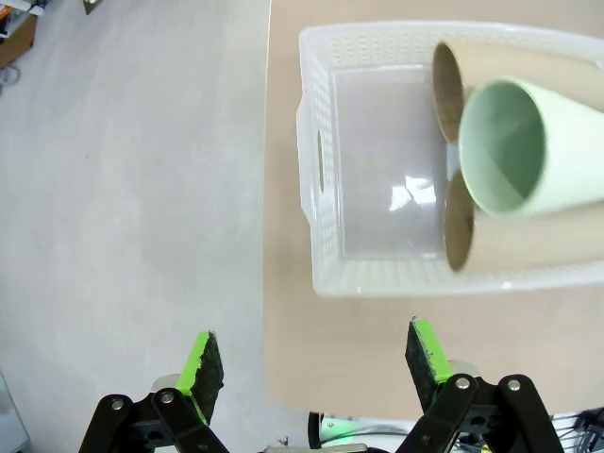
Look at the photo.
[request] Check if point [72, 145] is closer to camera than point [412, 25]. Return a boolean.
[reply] False
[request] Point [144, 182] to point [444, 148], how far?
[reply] Around 1281 mm
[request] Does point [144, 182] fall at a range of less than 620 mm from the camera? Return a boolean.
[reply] False
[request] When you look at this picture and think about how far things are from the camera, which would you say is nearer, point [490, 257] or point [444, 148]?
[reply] Point [490, 257]
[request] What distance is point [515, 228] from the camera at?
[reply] Around 207 mm
